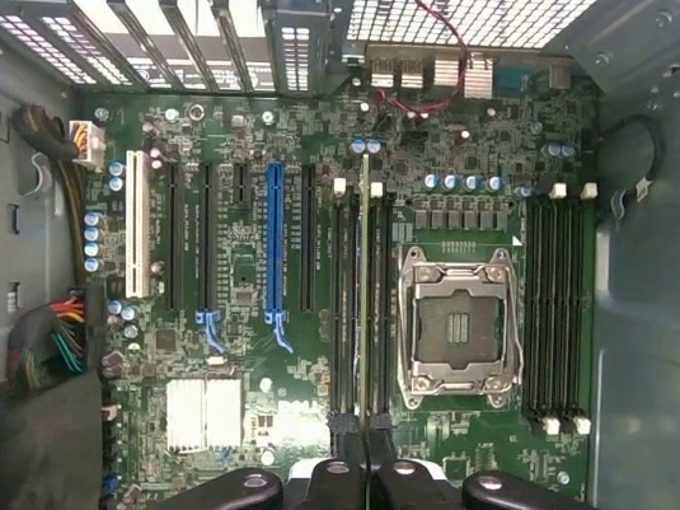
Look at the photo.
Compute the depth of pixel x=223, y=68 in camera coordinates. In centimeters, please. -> That's 27.0 centimeters.
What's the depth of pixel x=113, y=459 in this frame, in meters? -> Looks like 0.300 meters.
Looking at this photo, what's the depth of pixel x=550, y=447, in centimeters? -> Roughly 32.3 centimeters.
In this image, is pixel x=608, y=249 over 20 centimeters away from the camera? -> yes
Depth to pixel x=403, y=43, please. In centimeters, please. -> Looks like 28.3 centimeters.
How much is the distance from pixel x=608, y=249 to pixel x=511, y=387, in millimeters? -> About 108 millimeters, straight-line.
